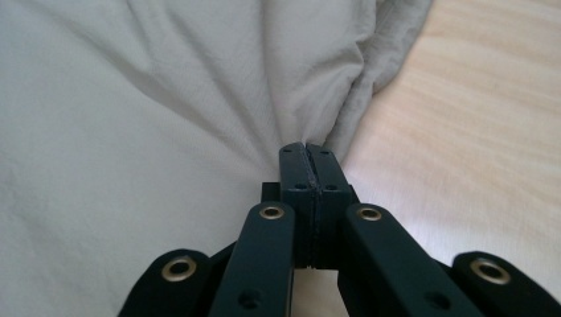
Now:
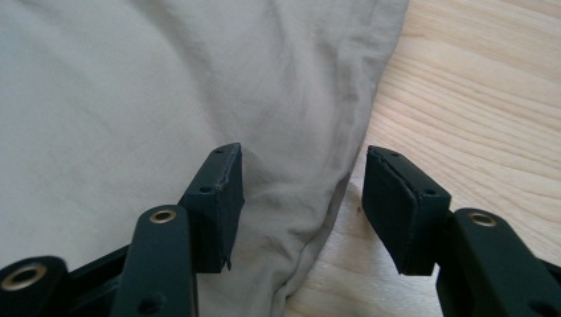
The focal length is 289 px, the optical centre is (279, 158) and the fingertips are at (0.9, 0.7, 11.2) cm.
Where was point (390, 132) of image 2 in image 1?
[408, 125]
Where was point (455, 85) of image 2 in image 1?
[475, 80]
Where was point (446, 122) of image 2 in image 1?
[464, 115]
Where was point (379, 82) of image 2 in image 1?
[394, 80]
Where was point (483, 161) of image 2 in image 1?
[501, 151]
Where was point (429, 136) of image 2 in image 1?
[446, 129]
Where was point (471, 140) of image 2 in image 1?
[490, 130]
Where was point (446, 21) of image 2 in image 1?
[467, 20]
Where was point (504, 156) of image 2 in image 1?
[523, 145]
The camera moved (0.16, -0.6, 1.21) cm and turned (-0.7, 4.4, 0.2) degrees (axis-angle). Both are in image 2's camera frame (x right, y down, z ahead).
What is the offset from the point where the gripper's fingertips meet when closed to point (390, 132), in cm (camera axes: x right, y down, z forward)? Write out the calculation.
Match in image 1: (408, 125)
Lens distortion: small
With the camera's turn undone = (408, 125) rotated by (0.7, -4.4, -0.2) degrees = (382, 122)
Disparity in y = 122 - 132 = -10 px
Pixels from centre = 122 - 158 = -36 px
Depth = (focal length * move down - pixels from centre * move ahead) / disparity = (289 * (-0.6) - (-36) * 1.21) / (-10) = (-173.4 - (-43.56)) / (-10) = -129.84 / (-10) = 13.0 cm
Right of the camera = (x - centre x) * depth / focal length = (390 - 279) * 13.0 / 289 = 5.0 cm
Down from the camera = (y - centre y) * depth / focal length = (132 - 158) * 13.0 / 289 = -1.2 cm
Offset = (right, down, depth) - fingertips = (5.0, -1.2, 13.0) - (0.9, 0.7, 11.2) = (4.1, -1.9, 1.8) cm
Between the fingers? no
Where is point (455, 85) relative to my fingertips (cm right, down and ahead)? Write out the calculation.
Match in image 1: (475, 80)
Lens distortion: small
With the camera's turn undone = (475, 80) rotated by (0.7, -4.4, -0.2) degrees = (444, 79)
Disparity in x = 444 - 455 = -11 px
Pixels from centre = 444 - 279 = 165 px
Depth = (focal length * move right - pixels from centre * move ahead) / disparity = (289 * 0.16 - 165 * 1.21) / (-11) = (46.24 - 199.65) / (-11) = -153.41 / (-11) = 13.9 cm
Right of the camera = (x - centre x) * depth / focal length = (455 - 279) * 13.9 / 289 = 8.5 cm
Down from the camera = (y - centre y) * depth / focal length = (85 - 158) * 13.9 / 289 = -3.5 cm
Offset = (right, down, depth) - fingertips = (8.5, -3.5, 13.9) - (0.9, 0.7, 11.2) = (7.6, -4.2, 2.7) cm
Between the fingers? no
